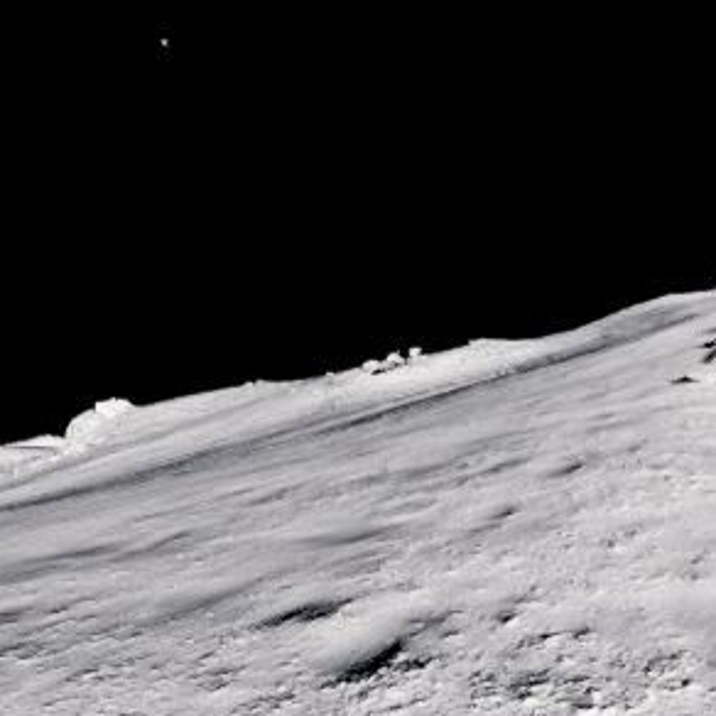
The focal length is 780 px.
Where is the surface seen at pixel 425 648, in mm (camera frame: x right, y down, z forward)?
(423, 1736, 4636)

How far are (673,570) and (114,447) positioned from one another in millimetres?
53652

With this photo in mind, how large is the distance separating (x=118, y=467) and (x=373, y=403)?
1352 centimetres

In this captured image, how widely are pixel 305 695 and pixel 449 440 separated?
24.7 ft

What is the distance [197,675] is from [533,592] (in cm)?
217

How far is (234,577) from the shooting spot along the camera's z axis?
22.9 feet

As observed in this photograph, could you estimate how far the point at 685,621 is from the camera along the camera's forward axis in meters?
4.39

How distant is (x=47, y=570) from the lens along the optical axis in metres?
8.85

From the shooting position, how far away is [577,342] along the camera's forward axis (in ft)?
182

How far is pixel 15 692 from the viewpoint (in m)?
5.25

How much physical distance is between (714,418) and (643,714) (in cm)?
664

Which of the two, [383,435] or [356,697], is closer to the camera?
[356,697]

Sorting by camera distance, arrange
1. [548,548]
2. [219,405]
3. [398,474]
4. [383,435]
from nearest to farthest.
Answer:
[548,548], [398,474], [383,435], [219,405]

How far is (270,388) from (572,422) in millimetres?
54919

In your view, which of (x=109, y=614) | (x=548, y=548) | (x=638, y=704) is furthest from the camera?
(x=109, y=614)

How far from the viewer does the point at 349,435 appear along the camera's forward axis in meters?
16.2

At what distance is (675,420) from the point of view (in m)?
9.33

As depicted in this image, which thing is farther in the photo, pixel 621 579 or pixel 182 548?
pixel 182 548

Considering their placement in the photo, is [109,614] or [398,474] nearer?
[109,614]

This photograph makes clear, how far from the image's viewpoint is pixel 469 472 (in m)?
9.15

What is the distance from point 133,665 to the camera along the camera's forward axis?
529cm

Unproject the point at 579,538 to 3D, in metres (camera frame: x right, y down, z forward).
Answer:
(1.74, 1.42, 5.92)

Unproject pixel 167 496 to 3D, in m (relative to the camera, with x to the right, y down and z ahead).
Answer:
(-2.79, 2.13, 12.29)
